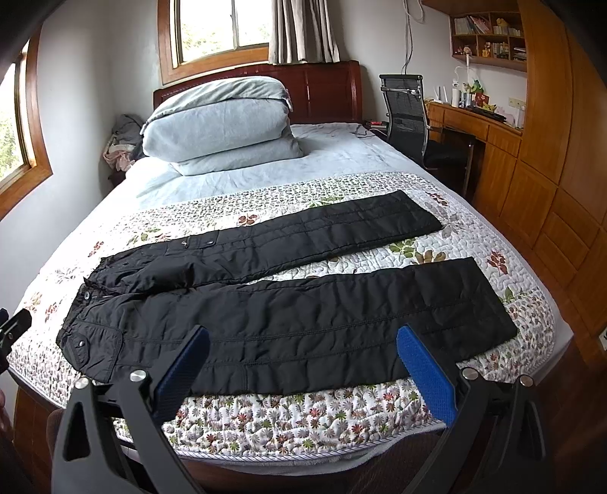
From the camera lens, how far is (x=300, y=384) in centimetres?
28.4

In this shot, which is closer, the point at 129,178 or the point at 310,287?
the point at 310,287

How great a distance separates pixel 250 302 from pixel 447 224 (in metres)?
0.517

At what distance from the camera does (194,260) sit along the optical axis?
474mm

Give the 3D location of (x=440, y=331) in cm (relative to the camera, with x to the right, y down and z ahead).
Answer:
(21.4, 11.3, 30.4)

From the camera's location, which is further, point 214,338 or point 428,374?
point 214,338

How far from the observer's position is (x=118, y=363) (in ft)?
0.927

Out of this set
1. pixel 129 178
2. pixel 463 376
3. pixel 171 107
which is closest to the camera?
pixel 463 376

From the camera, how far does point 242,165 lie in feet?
3.306

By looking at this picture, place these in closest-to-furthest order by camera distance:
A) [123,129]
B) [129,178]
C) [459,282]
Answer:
1. [459,282]
2. [129,178]
3. [123,129]

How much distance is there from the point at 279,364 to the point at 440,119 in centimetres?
235.6

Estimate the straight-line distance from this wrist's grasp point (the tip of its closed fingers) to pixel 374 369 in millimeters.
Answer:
217

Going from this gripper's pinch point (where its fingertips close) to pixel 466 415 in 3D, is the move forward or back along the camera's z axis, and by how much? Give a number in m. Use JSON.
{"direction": "back", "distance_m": 0.084}

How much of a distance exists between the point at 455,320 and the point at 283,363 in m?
0.279

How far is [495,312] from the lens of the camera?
0.987ft

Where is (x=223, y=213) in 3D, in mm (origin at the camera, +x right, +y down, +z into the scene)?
(-258, -146, 718)

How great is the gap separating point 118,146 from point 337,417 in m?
2.334

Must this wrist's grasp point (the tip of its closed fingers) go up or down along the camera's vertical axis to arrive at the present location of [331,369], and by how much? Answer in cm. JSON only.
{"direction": "down", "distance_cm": 11.6}

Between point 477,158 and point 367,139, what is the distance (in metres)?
0.961

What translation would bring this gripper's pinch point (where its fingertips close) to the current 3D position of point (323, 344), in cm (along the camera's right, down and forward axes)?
(3.0, 8.8, 19.7)

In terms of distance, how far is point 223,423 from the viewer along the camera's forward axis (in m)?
0.251

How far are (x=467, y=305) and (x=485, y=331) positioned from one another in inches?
2.36

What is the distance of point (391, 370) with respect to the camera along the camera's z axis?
279mm

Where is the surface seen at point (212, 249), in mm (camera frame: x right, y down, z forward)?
(-220, -22, 539)

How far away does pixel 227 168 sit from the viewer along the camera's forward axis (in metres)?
1.005

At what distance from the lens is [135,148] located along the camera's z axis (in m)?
1.457
